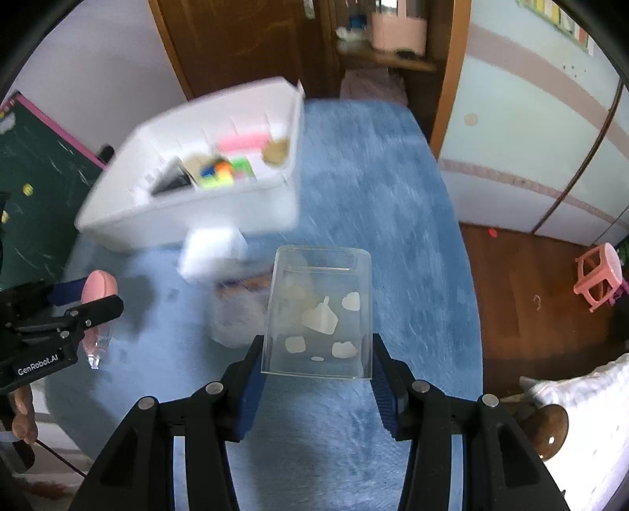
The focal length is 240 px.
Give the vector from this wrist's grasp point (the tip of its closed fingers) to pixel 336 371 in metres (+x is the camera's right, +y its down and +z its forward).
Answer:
(0.007, 0.004, -0.029)

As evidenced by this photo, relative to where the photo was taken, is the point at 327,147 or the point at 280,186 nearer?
the point at 280,186

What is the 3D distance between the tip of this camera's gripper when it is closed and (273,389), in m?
0.09

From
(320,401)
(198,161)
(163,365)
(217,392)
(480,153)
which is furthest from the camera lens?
(480,153)

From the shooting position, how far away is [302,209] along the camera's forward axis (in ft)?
0.84

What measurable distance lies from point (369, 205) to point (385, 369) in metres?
0.20

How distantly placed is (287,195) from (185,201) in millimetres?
92

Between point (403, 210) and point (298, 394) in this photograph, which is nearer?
point (298, 394)

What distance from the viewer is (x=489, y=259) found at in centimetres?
90.3

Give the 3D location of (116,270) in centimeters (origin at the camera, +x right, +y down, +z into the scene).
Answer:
(-28.2, -0.9, 25.4)

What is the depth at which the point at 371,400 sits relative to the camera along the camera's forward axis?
172 millimetres

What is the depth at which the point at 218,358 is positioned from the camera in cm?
19.7

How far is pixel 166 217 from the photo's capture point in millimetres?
205

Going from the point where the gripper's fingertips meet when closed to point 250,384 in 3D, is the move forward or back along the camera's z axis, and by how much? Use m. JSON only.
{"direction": "back", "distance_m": 0.047}

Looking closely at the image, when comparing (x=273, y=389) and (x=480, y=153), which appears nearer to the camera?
(x=273, y=389)

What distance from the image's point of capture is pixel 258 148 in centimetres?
31.3

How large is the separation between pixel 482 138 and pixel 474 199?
0.32 meters

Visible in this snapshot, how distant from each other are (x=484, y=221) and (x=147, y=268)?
4.066ft

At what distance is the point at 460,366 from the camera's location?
0.563 ft

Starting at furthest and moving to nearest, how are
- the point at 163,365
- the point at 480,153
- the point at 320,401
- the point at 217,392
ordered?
1. the point at 480,153
2. the point at 163,365
3. the point at 320,401
4. the point at 217,392

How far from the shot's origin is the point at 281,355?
103mm

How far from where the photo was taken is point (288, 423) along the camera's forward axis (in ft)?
0.56

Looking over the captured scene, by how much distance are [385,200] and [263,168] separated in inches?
6.52

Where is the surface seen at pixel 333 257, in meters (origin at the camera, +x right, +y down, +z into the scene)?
(0.008, -0.010, 0.122)

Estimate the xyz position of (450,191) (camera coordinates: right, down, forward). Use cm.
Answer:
(52.6, -34.3, 82.3)

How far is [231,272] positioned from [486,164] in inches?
36.14

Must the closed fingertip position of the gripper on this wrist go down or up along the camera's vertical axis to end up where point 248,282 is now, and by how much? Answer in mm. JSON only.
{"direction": "up", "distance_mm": 33}
